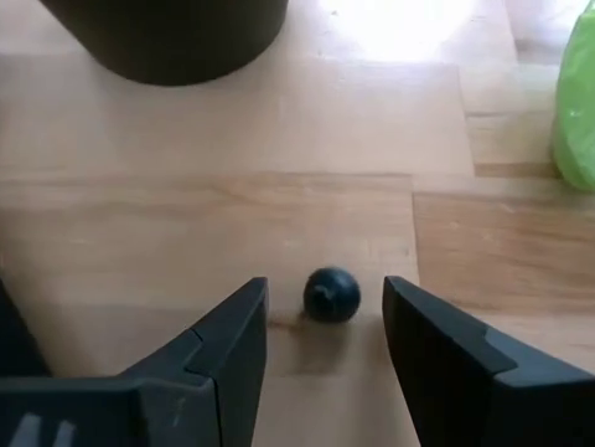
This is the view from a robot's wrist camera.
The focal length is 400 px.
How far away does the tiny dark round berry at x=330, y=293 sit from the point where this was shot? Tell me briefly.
Roughly 10.5 centimeters.
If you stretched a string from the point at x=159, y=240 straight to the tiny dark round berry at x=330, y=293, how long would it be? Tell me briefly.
Around 5.5 centimeters.
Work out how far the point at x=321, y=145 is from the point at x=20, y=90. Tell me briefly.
Approximately 10.9 centimeters.
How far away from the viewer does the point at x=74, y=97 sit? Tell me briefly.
About 14.0 centimeters.
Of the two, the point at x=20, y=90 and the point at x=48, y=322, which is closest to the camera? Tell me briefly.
Looks like the point at x=48, y=322.
